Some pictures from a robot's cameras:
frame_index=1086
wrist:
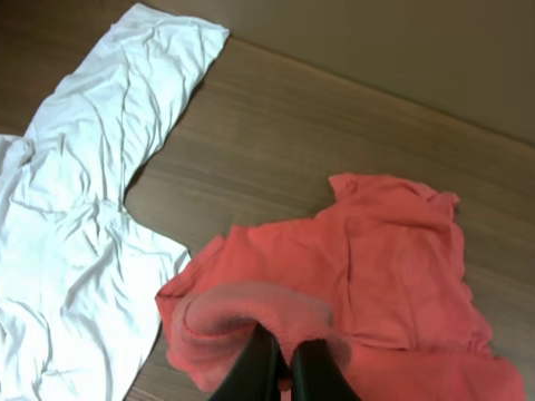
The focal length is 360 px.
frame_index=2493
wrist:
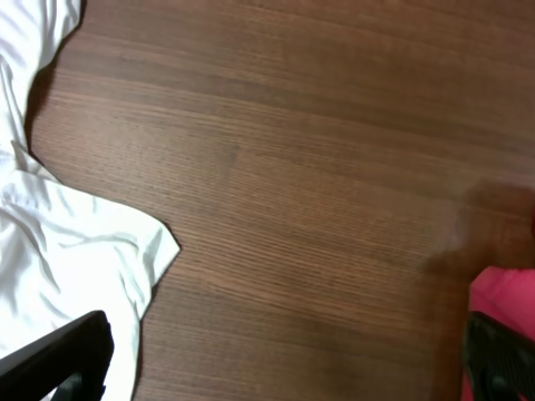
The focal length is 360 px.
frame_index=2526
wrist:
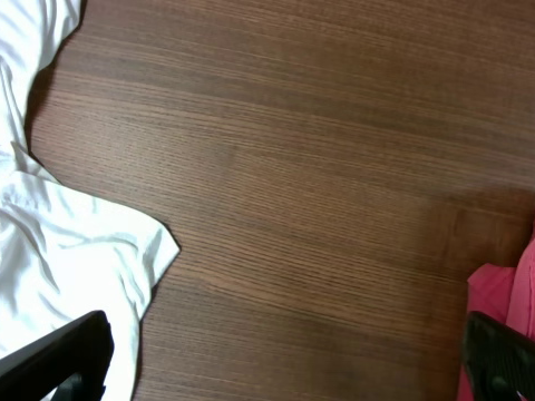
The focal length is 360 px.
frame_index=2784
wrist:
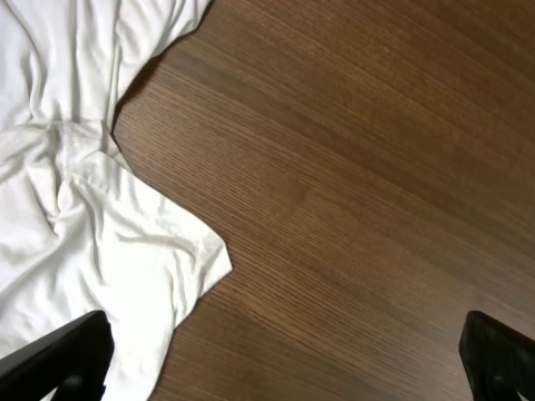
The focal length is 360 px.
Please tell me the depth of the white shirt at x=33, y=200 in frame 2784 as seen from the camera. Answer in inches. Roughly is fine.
9 in.
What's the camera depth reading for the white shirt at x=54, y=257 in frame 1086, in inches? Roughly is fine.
17 in.
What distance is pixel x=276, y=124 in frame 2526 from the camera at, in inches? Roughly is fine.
10 in.
